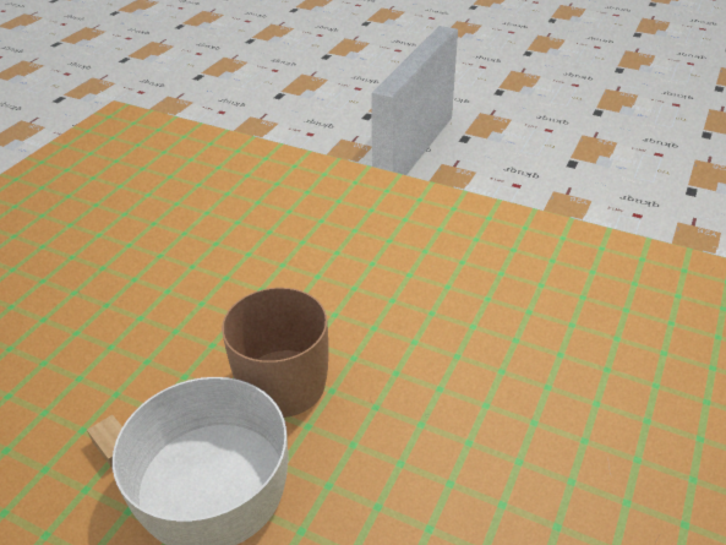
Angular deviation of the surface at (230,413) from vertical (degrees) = 10
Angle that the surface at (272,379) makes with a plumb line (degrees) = 1
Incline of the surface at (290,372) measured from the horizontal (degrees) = 89
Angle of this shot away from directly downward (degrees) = 49
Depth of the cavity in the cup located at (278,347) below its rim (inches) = 3
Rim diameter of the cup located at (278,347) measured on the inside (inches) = 4
